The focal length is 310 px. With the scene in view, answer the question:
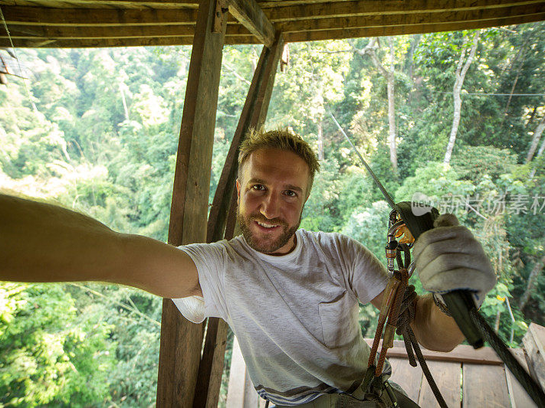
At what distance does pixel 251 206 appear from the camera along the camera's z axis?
1.33m

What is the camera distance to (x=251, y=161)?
141 cm

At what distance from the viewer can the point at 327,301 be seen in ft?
4.12

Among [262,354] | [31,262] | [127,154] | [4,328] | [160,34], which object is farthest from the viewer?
[127,154]

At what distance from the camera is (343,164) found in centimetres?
1408

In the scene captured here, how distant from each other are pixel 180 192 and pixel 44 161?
18.8 metres

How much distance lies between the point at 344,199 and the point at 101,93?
19170 mm

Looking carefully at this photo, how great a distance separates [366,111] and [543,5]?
12630 mm

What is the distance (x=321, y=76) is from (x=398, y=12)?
1203 cm

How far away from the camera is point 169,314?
1.26 meters

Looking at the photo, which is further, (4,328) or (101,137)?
(101,137)

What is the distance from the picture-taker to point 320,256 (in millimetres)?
1355

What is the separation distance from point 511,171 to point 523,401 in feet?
29.9

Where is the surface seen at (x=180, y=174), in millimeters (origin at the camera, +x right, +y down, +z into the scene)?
(-389, -124, 1315)

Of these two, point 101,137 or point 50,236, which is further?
point 101,137

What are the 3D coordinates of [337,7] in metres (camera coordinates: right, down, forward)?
(0.44, -1.34, 2.10)

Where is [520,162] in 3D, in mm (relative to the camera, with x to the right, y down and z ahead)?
(7821, -1307, 9721)

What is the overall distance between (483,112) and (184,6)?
12.3 meters

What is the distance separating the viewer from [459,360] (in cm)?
255

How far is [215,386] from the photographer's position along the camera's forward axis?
4.88 feet

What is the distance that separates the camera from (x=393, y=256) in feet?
3.32

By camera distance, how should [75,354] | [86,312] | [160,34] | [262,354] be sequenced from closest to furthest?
[262,354]
[160,34]
[75,354]
[86,312]
